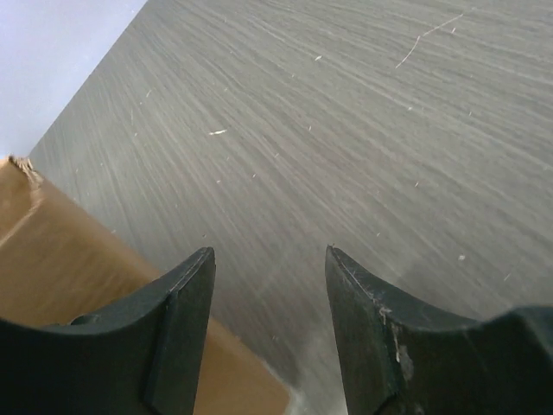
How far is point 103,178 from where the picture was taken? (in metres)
0.46 m.
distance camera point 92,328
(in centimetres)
6 cm.
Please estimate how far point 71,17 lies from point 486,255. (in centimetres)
75 cm.
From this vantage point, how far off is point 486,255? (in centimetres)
18 cm.
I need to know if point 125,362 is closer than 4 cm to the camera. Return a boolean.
False
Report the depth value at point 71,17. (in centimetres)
62 cm.
